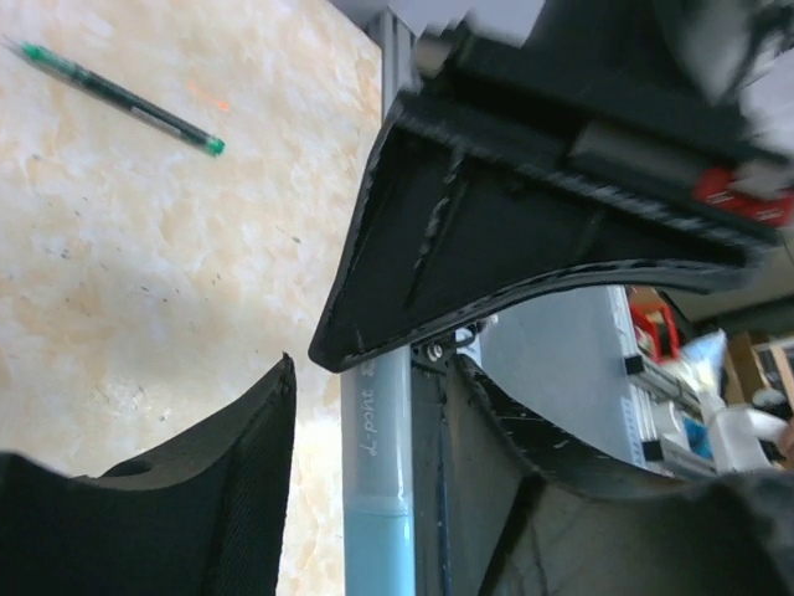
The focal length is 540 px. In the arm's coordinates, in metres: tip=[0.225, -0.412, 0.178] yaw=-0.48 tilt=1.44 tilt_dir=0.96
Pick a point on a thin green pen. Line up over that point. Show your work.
Thin green pen: at (44, 58)
Where the gripper would land: (137, 463)
Error right in the image ≈ -0.099 m
Error up in the image ≈ 0.188 m
Image right, in the arm's axes = (cos(yaw), sin(yaw)) = (cos(-0.48), sin(-0.48)) = (0.887, -0.462)
Image up, in the arm's axes = (-sin(yaw), cos(yaw)) = (0.462, 0.887)
Move = error right × image right + error up × image up = -0.099 × (0.887, -0.462) + 0.188 × (0.462, 0.887) = (-0.001, 0.212) m
Target = tip + move = (0.225, -0.412) + (-0.001, 0.212) = (0.224, -0.200) m
Distance to move = √((-0.001)² + 0.212²) = 0.212 m
Lined up before moving (within 0.02 m)? 0.212 ≥ 0.02, so no
